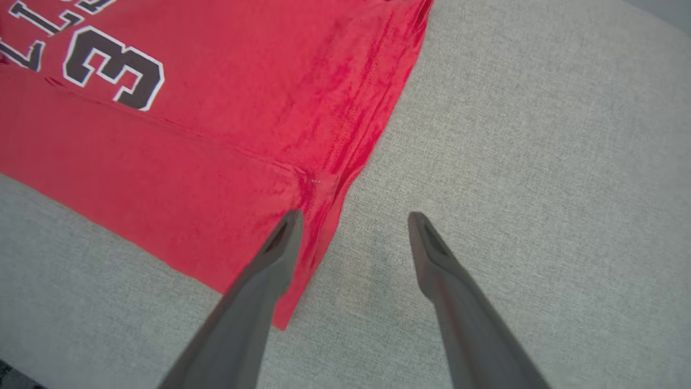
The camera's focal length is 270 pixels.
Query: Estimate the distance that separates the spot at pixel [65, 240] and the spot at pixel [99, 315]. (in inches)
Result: 2.3 in or so.
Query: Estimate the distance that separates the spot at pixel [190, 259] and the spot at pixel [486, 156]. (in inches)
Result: 8.3 in or so.
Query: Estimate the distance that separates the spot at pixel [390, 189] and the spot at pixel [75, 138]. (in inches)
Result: 8.7 in or so.
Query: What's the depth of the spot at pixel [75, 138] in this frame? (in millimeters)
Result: Approximately 178 mm.
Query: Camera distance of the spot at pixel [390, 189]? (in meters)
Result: 0.179 m from the camera.
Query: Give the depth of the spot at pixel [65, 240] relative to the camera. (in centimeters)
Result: About 17.6 cm from the camera.
